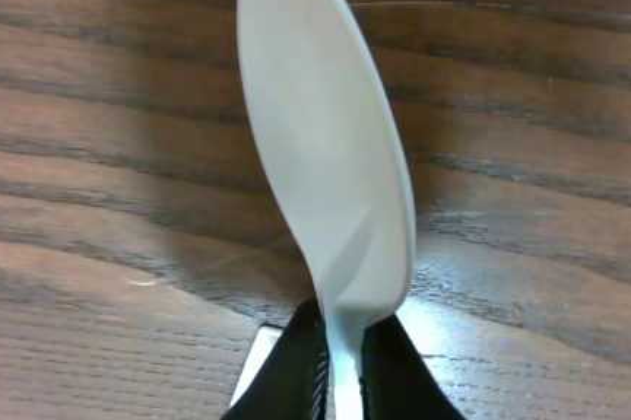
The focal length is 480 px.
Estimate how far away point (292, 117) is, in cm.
7.7
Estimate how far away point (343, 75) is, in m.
0.073
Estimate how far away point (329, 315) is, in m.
0.091
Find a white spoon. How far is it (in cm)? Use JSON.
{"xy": [330, 152], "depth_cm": 7.8}
